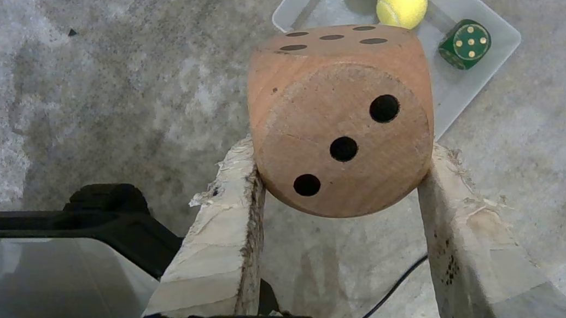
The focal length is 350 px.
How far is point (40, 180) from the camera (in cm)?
58.4
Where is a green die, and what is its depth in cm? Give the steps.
Location: (464, 46)
Endpoints: (451, 30), (480, 59)
Size in the image = √((480 - 451)² + (59 - 30)²) = 41 px
Real size ≈ 5.4 cm
Distance from the camera = focal length × real size / size in the image = 350 × 5.4 / 41 = 46.1 cm
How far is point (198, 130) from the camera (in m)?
0.55
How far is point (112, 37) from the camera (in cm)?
53.4
